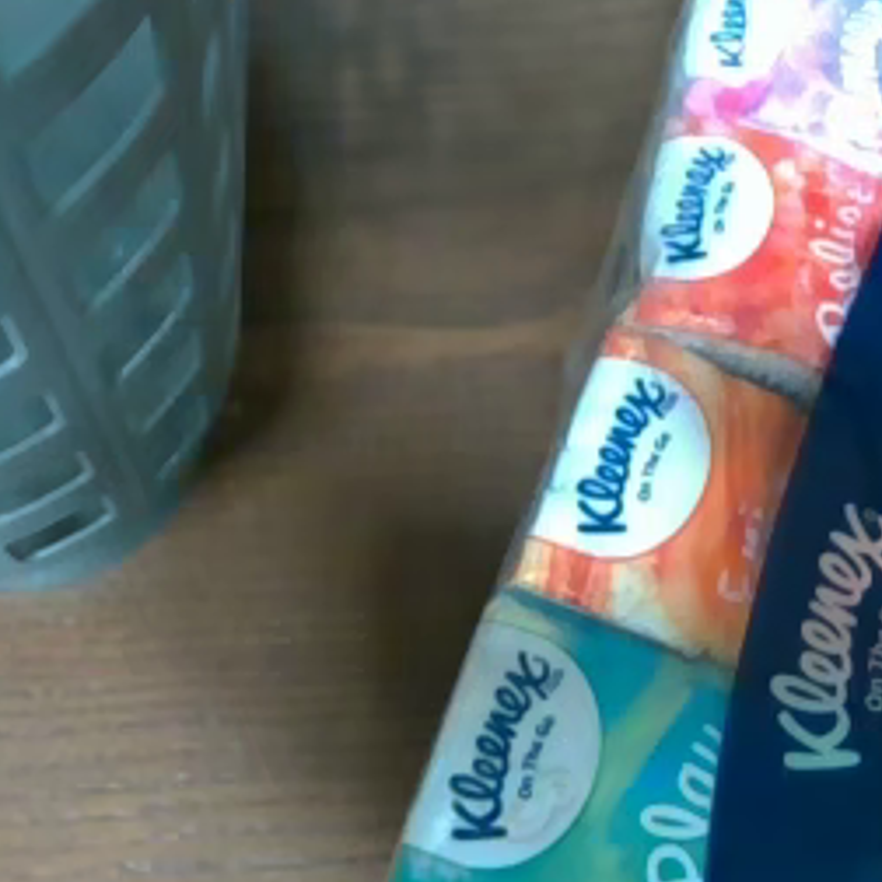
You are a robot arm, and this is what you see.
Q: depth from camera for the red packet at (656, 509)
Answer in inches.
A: Around 7.4 in.
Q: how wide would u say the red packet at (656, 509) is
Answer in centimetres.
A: Just about 3.6 cm.
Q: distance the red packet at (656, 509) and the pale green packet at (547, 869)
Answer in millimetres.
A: My estimate is 59 mm.
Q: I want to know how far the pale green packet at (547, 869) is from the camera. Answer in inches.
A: It's about 6.5 in away.
